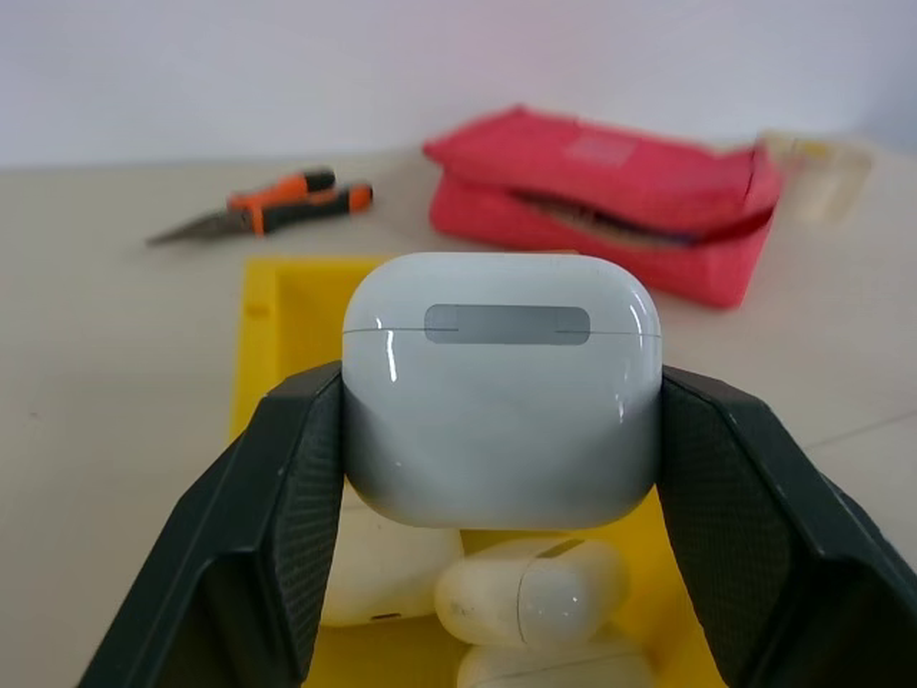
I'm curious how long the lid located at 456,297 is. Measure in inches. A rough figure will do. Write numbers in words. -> Two inches.
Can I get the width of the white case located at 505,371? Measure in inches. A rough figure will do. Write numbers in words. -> Two inches.
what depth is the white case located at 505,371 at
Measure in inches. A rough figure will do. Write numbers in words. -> Three inches.
